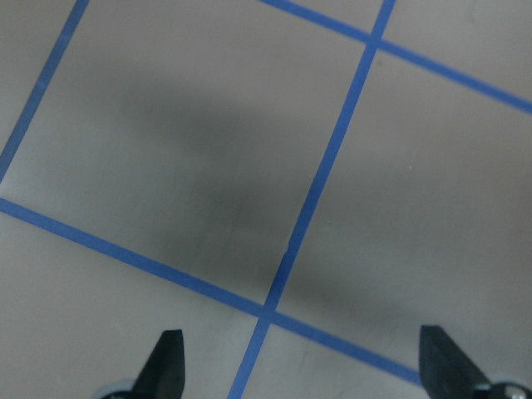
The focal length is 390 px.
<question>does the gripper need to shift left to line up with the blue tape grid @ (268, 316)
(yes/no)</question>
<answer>Yes.</answer>
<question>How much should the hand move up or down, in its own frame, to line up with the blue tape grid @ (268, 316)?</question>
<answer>Down by 2.3 inches.</answer>
